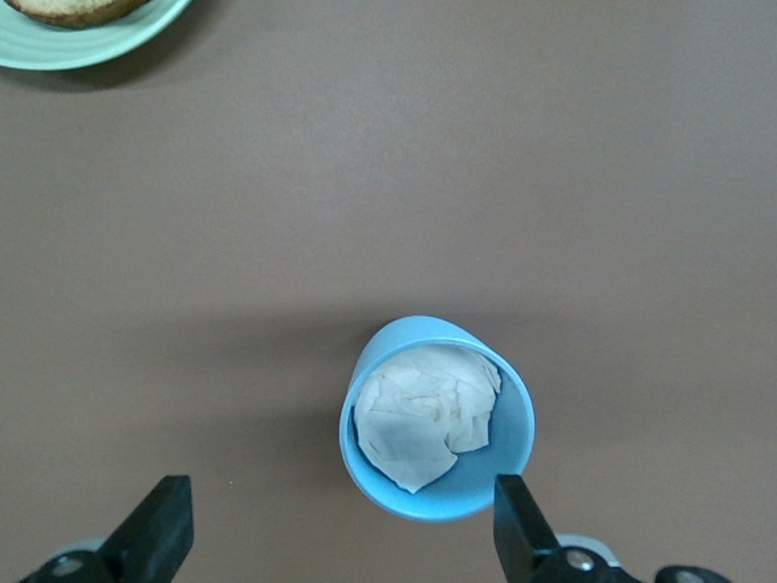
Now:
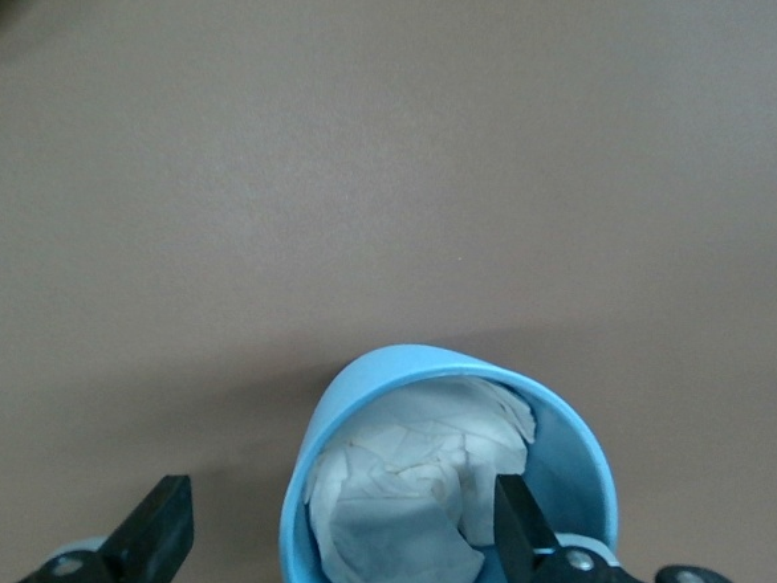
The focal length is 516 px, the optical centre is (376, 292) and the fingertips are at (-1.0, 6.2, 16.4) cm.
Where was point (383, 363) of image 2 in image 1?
[410, 328]
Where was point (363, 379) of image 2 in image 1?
[396, 338]
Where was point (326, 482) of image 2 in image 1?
[365, 397]
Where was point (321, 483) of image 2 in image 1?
[362, 396]
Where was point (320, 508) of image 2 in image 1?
[360, 411]
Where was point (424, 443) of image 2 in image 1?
[431, 383]
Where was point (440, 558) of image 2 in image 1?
[430, 454]
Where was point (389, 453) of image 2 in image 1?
[406, 386]
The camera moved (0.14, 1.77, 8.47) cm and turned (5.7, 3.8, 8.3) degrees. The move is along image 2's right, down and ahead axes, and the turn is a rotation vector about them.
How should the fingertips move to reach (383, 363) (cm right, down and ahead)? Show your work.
In image 1: (410, 328)
Lens distortion: small, but the point shifts too little to triangulate reliably
Depth by eye ≈ 17.1 cm
Right of the camera = (x - centre x) · depth / focal length = (383 - 376) · 17.1 / 516 = 0.2 cm
Down from the camera = (y - centre y) · depth / focal length = (363 - 292) · 17.1 / 516 = 2.4 cm
Offset = (right, down, depth) - fingertips = (0.2, 2.4, 17.1) - (-1.0, 6.2, 16.4) = (1.2, -3.8, 0.7) cm
If I closed now, would that point be between the fingertips? no
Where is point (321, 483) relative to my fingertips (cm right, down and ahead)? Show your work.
In image 1: (362, 396)
Lens distortion: small
Without the rotation = (362, 396) rotated by (-5.7, -3.8, -8.3) degrees = (346, 454)
Disparity in y = 454 - 483 = -29 px
Pixels from centre = 454 - 292 = 162 px
Depth = (focal length · move down - pixels from centre · move ahead) / disparity = (516 · 1.77 - 162 · 8.47) / (-29) = (913.32 - 1372.14) / (-29) = -458.82 / (-29) = 15.8 cm
Right of the camera = (x - centre x) · depth / focal length = (321 - 376) · 15.8 / 516 = -1.7 cm
Down from the camera = (y - centre y) · depth / focal length = (483 - 292) · 15.8 / 516 = 5.8 cm
Offset = (right, down, depth) - fingertips = (-1.7, 5.8, 15.8) - (-1.0, 6.2, 16.4) = (-0.7, -0.4, -0.6) cm
If I closed now, would that point be between the fingertips? yes
